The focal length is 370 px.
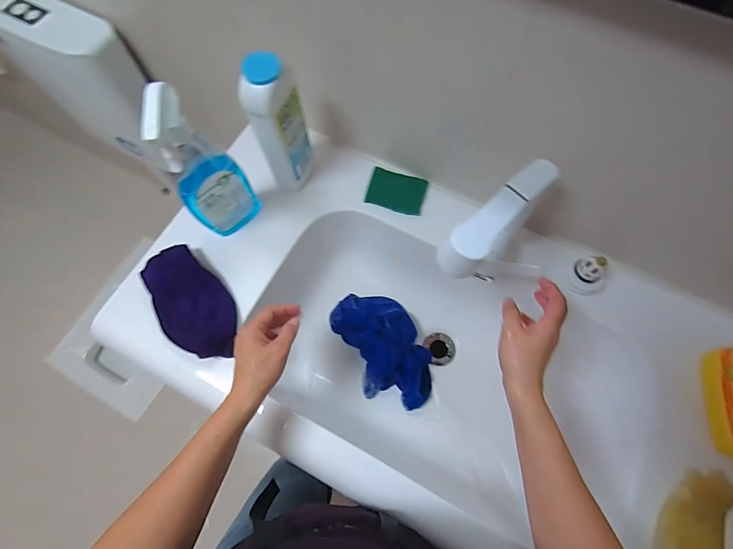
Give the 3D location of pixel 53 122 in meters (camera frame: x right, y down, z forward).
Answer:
(-1.386, -0.673, 1.625)

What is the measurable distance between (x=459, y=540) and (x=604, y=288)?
1.387ft

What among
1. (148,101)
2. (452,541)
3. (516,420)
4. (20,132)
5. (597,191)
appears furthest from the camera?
(20,132)

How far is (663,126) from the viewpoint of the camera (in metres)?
0.473

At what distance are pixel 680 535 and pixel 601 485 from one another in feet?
0.300

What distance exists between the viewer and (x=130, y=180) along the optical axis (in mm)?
1887

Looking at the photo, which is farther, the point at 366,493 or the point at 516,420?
the point at 366,493

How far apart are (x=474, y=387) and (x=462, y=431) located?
0.253ft

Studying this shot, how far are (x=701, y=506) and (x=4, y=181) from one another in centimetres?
243.7

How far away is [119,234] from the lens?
1.904m

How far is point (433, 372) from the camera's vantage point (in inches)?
26.08

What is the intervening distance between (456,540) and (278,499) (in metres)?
0.277

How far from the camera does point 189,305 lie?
0.524m

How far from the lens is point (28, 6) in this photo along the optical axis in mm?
675

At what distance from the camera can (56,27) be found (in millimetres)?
670

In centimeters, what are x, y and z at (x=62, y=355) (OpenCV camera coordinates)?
(-105.7, 28.2, 127.7)

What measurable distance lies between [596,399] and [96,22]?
1081mm

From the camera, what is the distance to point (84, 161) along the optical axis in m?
1.760

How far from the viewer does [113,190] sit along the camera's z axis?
1.854 meters

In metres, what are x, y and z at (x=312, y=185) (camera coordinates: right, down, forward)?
(-0.095, -0.158, 0.652)

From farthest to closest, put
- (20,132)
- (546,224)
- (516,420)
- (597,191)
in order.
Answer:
(20,132) > (546,224) > (597,191) > (516,420)

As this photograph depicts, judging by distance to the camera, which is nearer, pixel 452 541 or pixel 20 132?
pixel 452 541

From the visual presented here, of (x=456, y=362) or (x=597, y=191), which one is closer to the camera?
(x=597, y=191)
